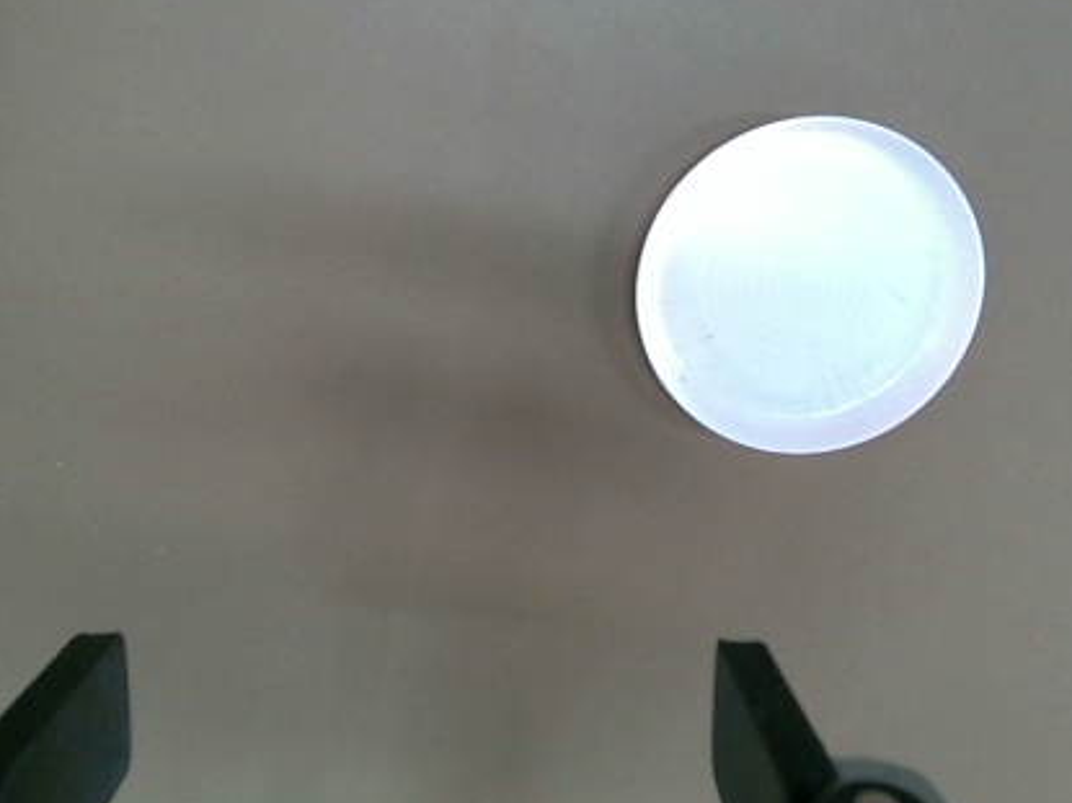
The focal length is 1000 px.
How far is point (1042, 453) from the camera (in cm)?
57.0
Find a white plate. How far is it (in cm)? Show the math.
Pixel: (809, 285)
Endpoints: (685, 409), (934, 160)
Size in the image = √((934 - 685)² + (409 - 160)²) = 352 px
Real size ≈ 18.6 cm
Distance = focal length × real size / size in the image = 1000 × 18.6 / 352 = 52.8 cm
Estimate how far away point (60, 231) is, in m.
0.55
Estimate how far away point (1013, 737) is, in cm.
61.5
